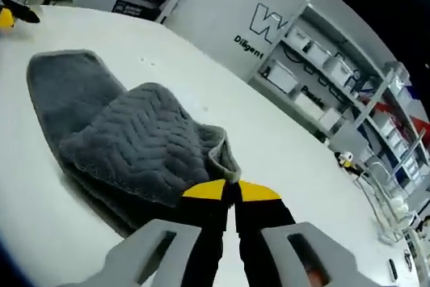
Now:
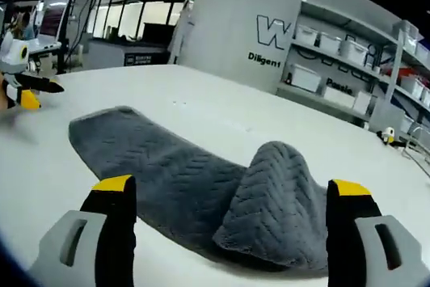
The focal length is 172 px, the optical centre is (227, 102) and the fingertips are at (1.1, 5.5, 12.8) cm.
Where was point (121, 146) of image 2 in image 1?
[71, 91]
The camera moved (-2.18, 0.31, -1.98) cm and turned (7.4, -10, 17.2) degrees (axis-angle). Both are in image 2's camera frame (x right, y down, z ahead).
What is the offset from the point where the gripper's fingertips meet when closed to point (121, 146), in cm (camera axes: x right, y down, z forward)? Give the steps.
Match in image 1: (71, 91)
Lens distortion: too large to triangulate
Depth by eye ≈ 22.7 cm
Right of the camera ≈ -16.7 cm
Down from the camera ≈ 6.9 cm
From the fingertips = (right, down, depth) - fingertips = (-16.7, 6.9, 22.7) - (1.1, 5.5, 12.8) = (-17.8, 1.4, 9.9) cm
Would closing now pinch that exact spot? no
